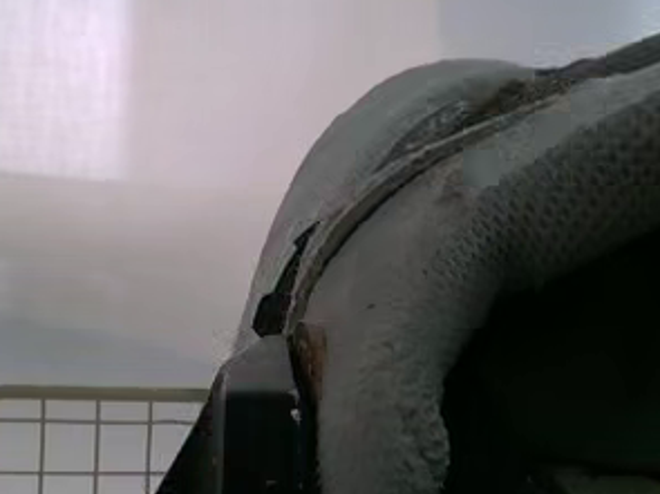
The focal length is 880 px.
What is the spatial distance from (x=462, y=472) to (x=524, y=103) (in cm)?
3.9

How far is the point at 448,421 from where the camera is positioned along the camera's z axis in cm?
7.3

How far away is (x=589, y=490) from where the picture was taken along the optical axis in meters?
0.087

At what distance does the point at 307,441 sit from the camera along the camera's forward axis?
0.227ft

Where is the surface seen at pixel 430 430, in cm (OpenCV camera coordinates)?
(0.7, 1.4, 6.6)

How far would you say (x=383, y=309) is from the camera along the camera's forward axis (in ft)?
0.231

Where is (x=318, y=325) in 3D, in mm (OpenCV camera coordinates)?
(-1, 7, 80)

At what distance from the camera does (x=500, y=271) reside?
0.071 metres

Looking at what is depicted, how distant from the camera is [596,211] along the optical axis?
0.235ft

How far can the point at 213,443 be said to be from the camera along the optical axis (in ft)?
0.226

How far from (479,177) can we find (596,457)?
0.113 ft

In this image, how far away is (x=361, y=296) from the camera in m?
0.075

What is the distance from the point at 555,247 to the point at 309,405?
0.93 inches

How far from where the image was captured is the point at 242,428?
6.9 centimetres

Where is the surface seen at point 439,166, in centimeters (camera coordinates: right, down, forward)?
(1.0, -0.7, 8.2)
